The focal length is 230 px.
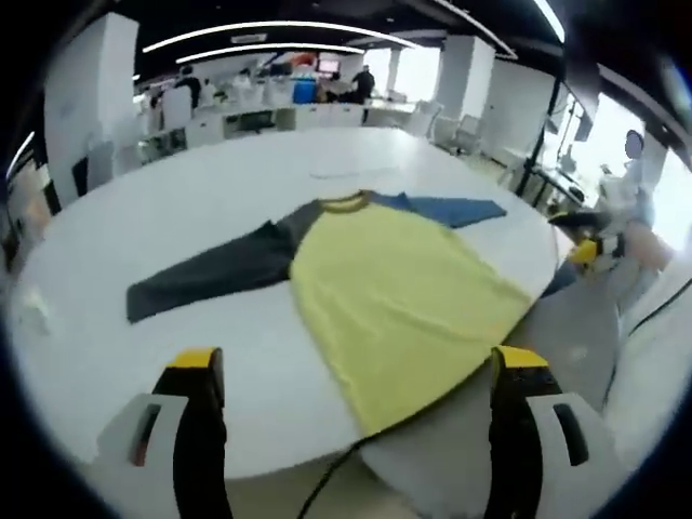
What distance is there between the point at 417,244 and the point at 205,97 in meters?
5.646

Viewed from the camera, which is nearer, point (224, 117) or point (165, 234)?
point (165, 234)

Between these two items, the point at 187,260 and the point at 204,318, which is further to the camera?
the point at 187,260

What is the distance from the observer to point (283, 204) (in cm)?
48.7

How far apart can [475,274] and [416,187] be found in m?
0.339

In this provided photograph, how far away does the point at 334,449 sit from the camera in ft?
0.562

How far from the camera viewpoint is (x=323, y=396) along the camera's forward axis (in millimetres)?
217

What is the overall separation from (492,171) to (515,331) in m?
4.350

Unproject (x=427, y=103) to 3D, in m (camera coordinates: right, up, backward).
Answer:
(0.845, 1.748, -2.165)

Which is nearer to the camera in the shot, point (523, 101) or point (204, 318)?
point (204, 318)

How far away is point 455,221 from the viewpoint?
20.08 inches

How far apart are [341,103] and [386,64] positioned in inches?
225.72

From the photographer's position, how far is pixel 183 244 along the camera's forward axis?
14.18 inches

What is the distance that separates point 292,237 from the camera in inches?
15.79

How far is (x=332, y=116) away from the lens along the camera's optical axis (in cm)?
220.5

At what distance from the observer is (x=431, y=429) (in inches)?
7.54

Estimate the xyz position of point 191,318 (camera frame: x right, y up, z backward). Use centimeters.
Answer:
(-23.3, -9.3, -25.8)
